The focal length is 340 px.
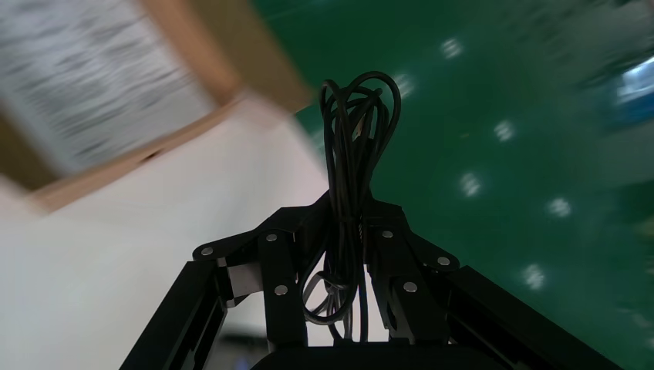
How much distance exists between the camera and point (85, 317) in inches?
10.35

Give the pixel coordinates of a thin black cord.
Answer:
(357, 146)

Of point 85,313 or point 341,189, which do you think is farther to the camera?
point 85,313

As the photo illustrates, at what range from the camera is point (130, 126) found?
0.315 m

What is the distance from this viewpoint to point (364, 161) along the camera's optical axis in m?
0.151

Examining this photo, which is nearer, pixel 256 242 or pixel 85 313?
pixel 256 242

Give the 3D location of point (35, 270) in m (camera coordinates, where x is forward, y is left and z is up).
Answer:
(0.255, 0.224, -0.062)

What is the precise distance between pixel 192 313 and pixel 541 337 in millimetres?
80

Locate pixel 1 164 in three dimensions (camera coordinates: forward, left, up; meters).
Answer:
(0.254, 0.250, 0.018)

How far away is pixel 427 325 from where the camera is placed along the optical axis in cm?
7.4

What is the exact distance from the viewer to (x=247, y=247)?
0.112 meters

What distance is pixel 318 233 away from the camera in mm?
132

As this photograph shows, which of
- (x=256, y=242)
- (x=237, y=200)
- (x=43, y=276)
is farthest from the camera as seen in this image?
(x=237, y=200)

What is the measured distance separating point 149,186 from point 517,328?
32.0cm

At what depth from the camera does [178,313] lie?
0.081 m

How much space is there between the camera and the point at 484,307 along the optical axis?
8.3cm

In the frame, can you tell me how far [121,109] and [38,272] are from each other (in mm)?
154

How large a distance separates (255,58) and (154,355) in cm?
37.6
